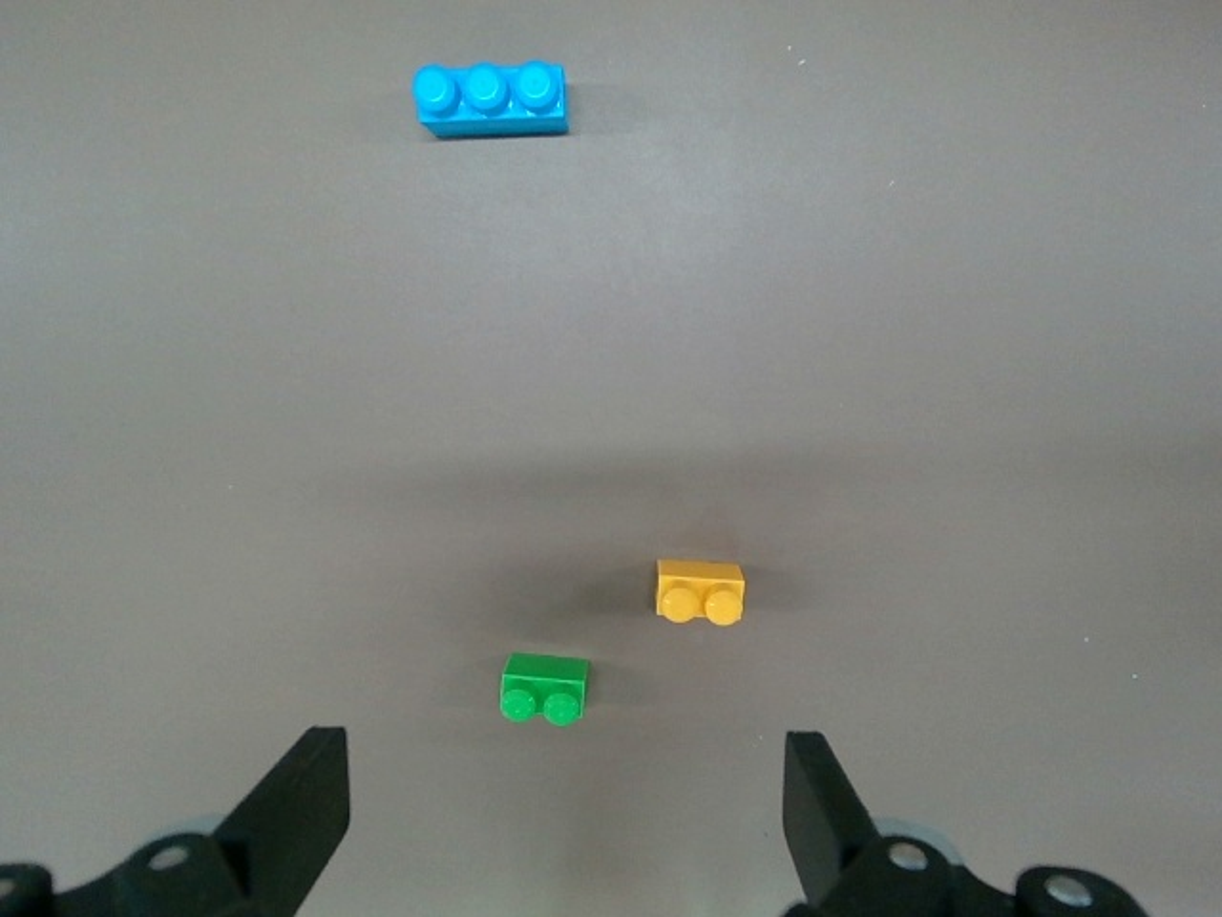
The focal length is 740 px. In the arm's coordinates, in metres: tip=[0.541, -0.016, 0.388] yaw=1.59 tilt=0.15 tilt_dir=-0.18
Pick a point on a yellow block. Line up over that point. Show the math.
Yellow block: at (694, 587)
Going straight down, the gripper lands at: (617, 426)
Offset right in the picture ~ 0.053 m
Offset up in the picture ~ -0.109 m
Picture right, in the arm's axes = (cos(yaw), sin(yaw)) = (cos(1.59), sin(1.59)) = (-0.019, 1.000)
Picture up, in the arm's axes = (-sin(yaw), cos(yaw)) = (-1.000, -0.019)
Move = offset right * picture right + offset up * picture up = 0.053 * (-0.019, 1.000) + (-0.109) * (-1.000, -0.019) = (0.108, 0.055) m
Target = tip + move = (0.541, -0.016) + (0.108, 0.055) = (0.649, 0.039) m
Length of the move = sqrt(0.108**2 + 0.055**2) = 0.121 m
Lined up to begin with (within 0.02 m)? 0.121 >= 0.02, so no
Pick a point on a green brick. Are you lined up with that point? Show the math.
Green brick: at (545, 686)
Going straight down, the gripper lands at: (617, 426)
Offset right in the picture ~ -0.058 m
Offset up in the picture ~ -0.187 m
Picture right, in the arm's axes = (cos(yaw), sin(yaw)) = (cos(1.59), sin(1.59)) = (-0.019, 1.000)
Picture up, in the arm's axes = (-sin(yaw), cos(yaw)) = (-1.000, -0.019)
Move = offset right * picture right + offset up * picture up = -0.058 * (-0.019, 1.000) + (-0.187) * (-1.000, -0.019) = (0.188, -0.054) m
Target = tip + move = (0.541, -0.016) + (0.188, -0.054) = (0.729, -0.070) m
Length of the move = sqrt(0.188**2 + (-0.054)**2) = 0.196 m
Lined up (within 0.02 m)? 0.196 >= 0.02, so no
